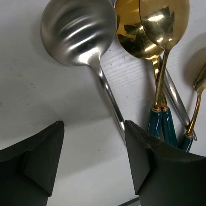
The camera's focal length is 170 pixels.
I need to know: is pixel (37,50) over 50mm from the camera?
Yes
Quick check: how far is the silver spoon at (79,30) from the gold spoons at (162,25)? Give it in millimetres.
Approx. 57mm
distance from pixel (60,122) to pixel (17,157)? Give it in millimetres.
Approx. 71mm
